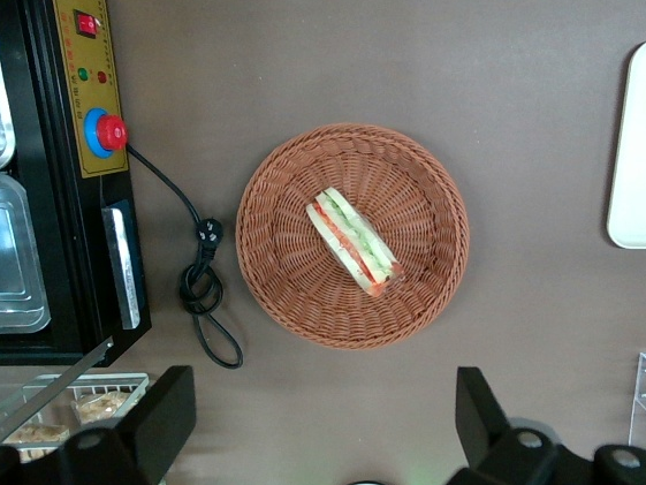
1. How far should the end effector advance along its axis to be level with the basket at x=279, y=293? Measure in cm.
42.6 cm more.
2. quick check: the basket at x=279, y=293 left or right of the tool tip
Looks like left.
